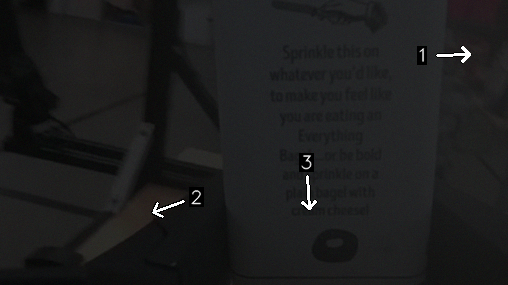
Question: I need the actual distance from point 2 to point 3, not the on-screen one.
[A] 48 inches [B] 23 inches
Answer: B

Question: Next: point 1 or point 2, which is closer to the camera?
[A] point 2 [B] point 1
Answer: A

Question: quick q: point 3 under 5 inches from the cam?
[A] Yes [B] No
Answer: A

